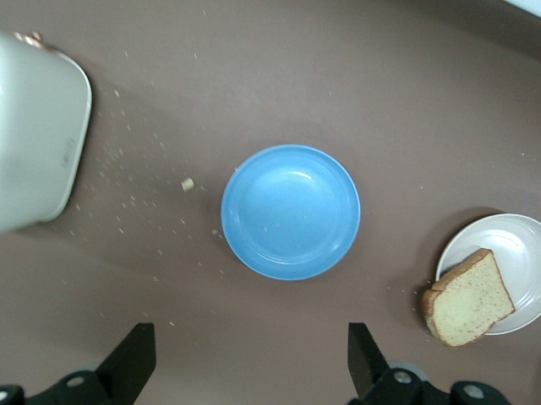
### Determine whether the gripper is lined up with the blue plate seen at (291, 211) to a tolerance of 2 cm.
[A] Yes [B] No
[B]

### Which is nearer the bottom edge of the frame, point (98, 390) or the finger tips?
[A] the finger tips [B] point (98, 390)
[B]

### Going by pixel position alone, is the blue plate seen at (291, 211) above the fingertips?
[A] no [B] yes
[B]

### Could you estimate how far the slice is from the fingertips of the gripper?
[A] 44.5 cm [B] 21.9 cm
[A]

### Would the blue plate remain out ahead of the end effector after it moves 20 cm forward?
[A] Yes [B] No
[A]

